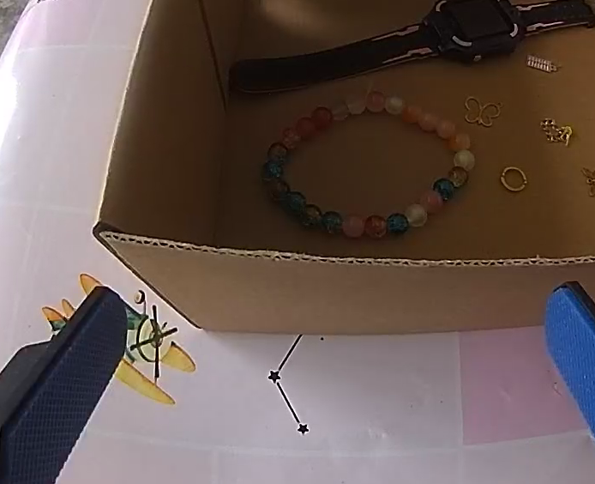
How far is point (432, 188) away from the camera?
0.239m

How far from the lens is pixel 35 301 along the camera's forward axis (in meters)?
0.228

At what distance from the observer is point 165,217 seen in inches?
6.44

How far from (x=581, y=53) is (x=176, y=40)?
0.234m

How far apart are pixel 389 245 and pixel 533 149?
0.299ft

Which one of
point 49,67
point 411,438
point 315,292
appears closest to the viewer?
point 315,292

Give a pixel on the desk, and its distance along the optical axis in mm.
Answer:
[375,425], 207 mm

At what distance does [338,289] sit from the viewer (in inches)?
5.63

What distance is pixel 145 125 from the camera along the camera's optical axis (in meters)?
0.139

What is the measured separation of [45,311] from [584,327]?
0.721 feet

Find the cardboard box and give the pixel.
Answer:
(420, 278)

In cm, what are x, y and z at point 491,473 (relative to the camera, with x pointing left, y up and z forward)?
(-7.8, -10.0, 19.6)

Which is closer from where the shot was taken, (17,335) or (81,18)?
(17,335)

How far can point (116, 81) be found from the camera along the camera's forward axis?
0.269 meters

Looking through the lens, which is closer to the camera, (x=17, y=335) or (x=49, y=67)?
(x=17, y=335)

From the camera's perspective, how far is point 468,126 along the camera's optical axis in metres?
0.249

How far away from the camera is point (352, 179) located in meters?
0.242

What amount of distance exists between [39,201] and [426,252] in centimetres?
19.0

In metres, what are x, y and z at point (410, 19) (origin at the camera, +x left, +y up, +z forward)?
(-0.062, 0.123, 0.270)
